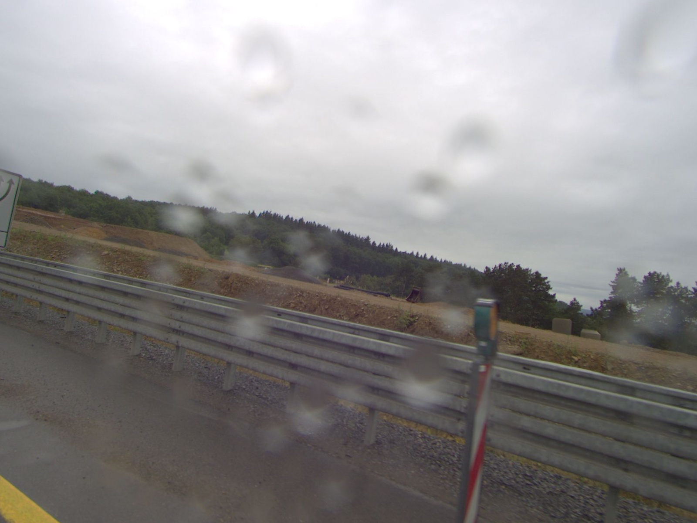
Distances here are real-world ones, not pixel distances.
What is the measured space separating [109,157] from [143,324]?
8.60 metres

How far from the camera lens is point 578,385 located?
9.45 m

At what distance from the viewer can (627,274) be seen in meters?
74.9

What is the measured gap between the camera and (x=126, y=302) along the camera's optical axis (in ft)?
20.5

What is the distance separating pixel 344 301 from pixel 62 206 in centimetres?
868

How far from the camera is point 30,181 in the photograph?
1159 centimetres

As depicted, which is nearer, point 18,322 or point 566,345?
point 18,322

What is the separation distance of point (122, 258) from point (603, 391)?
19.8 metres

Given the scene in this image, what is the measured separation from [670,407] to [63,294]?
11.6 meters

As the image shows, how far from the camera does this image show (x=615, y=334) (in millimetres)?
72702

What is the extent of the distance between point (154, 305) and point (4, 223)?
863cm

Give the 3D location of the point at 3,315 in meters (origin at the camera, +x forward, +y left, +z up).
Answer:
(7.91, 6.52, -0.98)

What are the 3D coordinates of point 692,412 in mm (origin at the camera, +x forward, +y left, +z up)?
(8408, -6629, -2817)

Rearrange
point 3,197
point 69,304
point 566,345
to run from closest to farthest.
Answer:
point 69,304 < point 566,345 < point 3,197

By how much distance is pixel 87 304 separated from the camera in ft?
22.4

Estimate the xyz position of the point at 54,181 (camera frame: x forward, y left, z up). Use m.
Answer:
(11.97, 8.32, 2.16)

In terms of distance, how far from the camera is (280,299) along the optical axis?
49.2 feet

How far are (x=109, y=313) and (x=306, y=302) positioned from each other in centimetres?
824

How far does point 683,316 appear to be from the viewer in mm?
65773

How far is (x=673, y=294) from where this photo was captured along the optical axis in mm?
68603

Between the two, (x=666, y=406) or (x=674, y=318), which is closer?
(x=666, y=406)

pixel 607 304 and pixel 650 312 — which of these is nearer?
pixel 650 312

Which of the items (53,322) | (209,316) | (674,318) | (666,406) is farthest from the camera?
(674,318)
